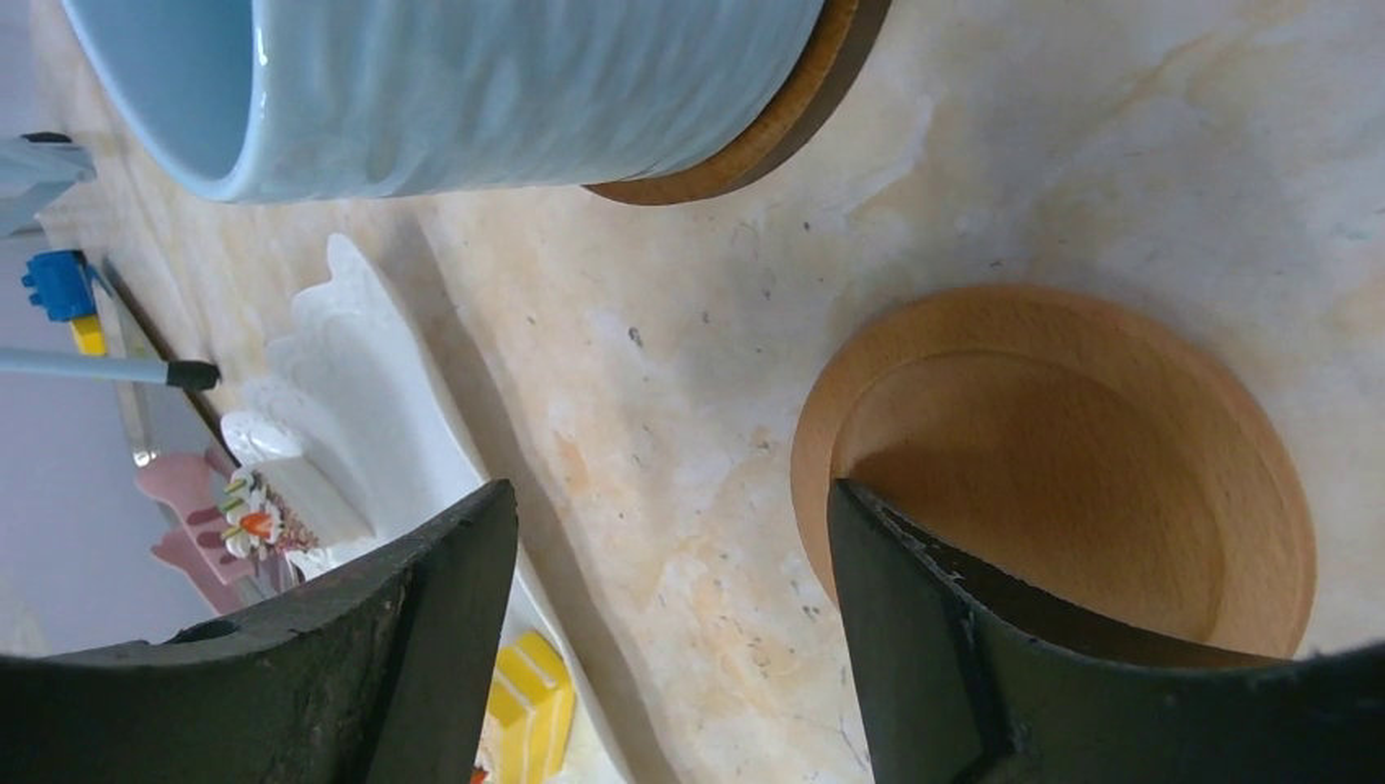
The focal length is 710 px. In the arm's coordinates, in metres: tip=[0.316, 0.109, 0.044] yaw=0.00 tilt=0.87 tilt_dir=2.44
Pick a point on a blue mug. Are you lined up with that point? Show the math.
Blue mug: at (458, 84)
Where the gripper would land, going straight down: (761, 449)
Error right in the image: about 0.010 m, after correcting for the viewing angle (in raw pixels, the point is left of the landing spot)
Error up in the image: about 0.076 m
Image right, in the arm's axes = (cos(yaw), sin(yaw)) = (cos(0.00), sin(0.00)) = (1.000, 0.000)
Image up, in the arm's axes = (-sin(yaw), cos(yaw)) = (0.000, 1.000)
Move = error right * image right + error up * image up = 0.010 * (1.000, 0.000) + 0.076 * (0.000, 1.000) = (0.010, 0.076) m
Target = tip + move = (0.316, 0.109) + (0.010, 0.076) = (0.326, 0.185) m
Length of the move = sqrt(0.010^2 + 0.076^2) = 0.077 m
Lined up (within 0.02 m)? 0.077 >= 0.02, so no
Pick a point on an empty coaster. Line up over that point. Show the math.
Empty coaster: at (1060, 472)
Where the gripper would land, going straight down: (761, 449)
Error right in the image: about 0.066 m
Error up in the image: about 0.018 m, after correcting for the viewing angle (in raw pixels, the point is below the landing spot)
Image right, in the arm's axes = (cos(yaw), sin(yaw)) = (cos(0.00), sin(0.00)) = (1.000, 0.000)
Image up, in the arm's axes = (-sin(yaw), cos(yaw)) = (0.000, 1.000)
Move = error right * image right + error up * image up = 0.066 * (1.000, 0.000) + 0.018 * (0.000, 1.000) = (0.066, 0.018) m
Target = tip + move = (0.316, 0.109) + (0.066, 0.018) = (0.382, 0.127) m
Length of the move = sqrt(0.066^2 + 0.018^2) = 0.068 m
Lined up to begin with (within 0.02 m)? 0.068 >= 0.02, so no
